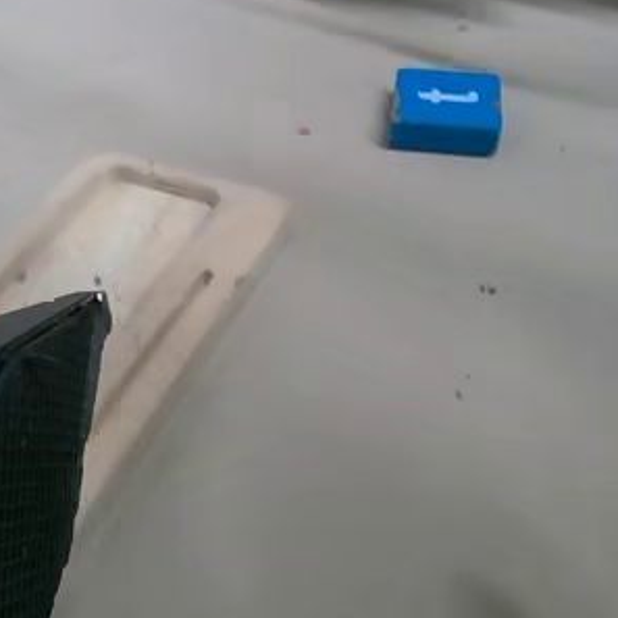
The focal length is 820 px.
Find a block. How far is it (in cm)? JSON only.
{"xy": [448, 111], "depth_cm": 23.1}
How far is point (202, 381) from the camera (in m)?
0.172
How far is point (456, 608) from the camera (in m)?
0.137
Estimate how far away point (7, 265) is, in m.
0.193
